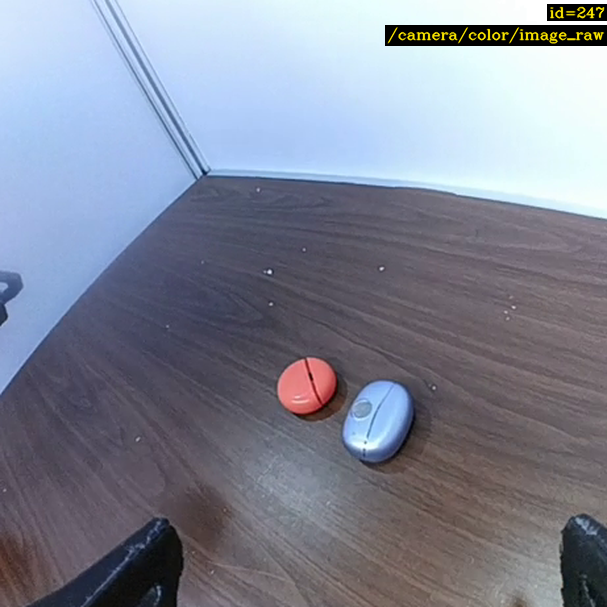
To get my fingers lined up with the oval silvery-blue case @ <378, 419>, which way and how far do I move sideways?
right 0.7 cm
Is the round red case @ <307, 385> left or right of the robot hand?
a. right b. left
b.
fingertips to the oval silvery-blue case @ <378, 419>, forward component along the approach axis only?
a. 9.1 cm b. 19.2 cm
b.
